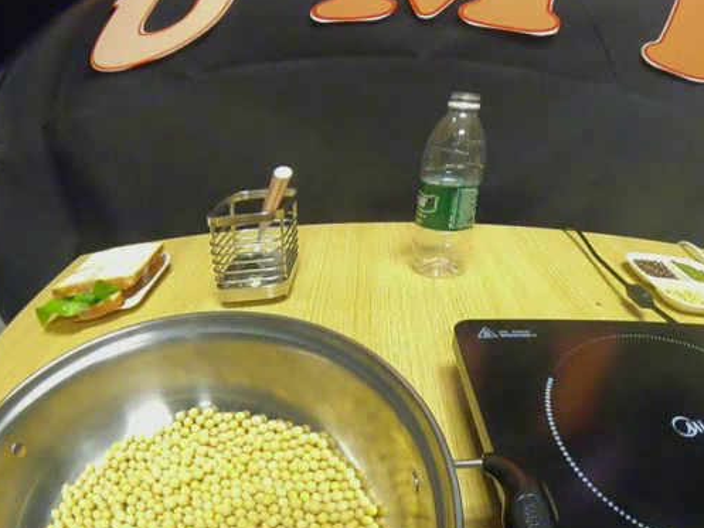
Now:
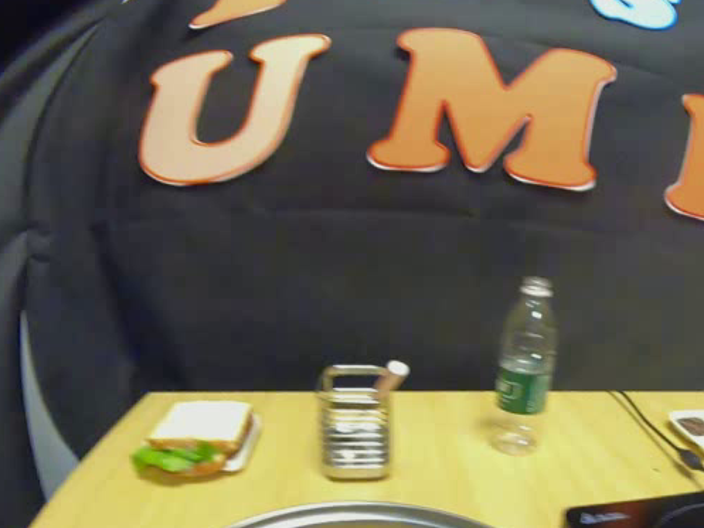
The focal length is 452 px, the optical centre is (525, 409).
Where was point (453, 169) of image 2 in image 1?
[400, 17]
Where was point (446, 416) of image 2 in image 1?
[370, 245]
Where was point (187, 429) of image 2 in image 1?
[91, 273]
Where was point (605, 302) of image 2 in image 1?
[565, 146]
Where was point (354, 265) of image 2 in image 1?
[289, 110]
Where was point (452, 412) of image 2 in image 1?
[378, 241]
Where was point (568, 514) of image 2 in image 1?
[462, 327]
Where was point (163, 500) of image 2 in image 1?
[61, 346]
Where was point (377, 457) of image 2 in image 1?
[275, 279]
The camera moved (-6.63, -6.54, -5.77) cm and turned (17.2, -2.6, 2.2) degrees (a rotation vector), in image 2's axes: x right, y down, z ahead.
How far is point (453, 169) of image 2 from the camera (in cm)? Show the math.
Same point in image 1: (400, 17)
Lens distortion: too large to triangulate
Depth ≈ 61.8 cm
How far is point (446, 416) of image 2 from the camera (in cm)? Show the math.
Same point in image 1: (370, 245)
Lens distortion: too large to triangulate
Depth ≈ 62.9 cm
